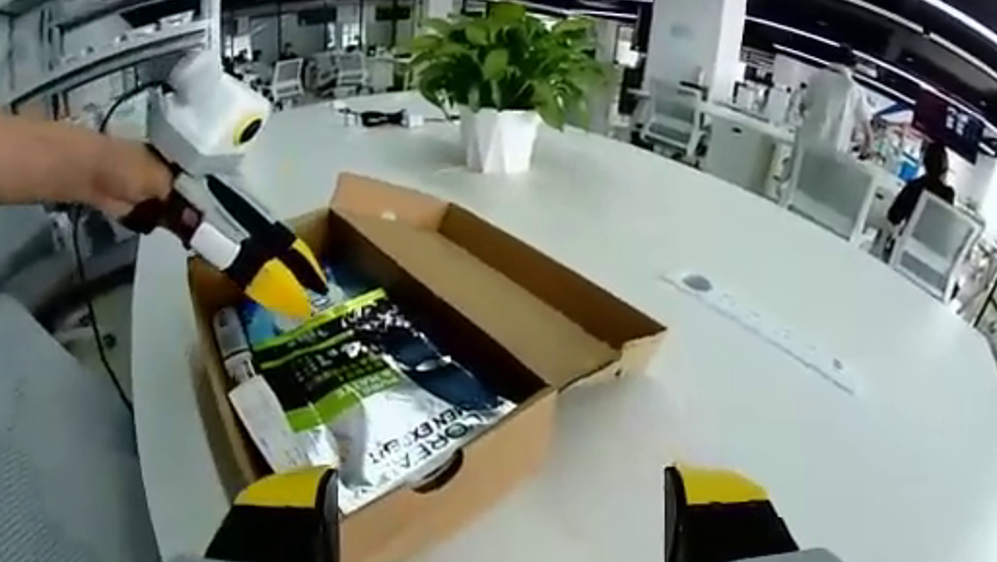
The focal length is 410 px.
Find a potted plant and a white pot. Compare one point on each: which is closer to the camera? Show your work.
Potted plant: at (512, 74), depth ≈ 62.6 cm
White pot: at (500, 139), depth ≈ 71.1 cm
Depths: 62.6 < 71.1
Closer: potted plant
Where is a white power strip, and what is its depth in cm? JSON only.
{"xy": [688, 281], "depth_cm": 48.3}
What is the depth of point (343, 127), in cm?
107.1
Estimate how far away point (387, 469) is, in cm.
18.5
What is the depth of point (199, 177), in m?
0.212
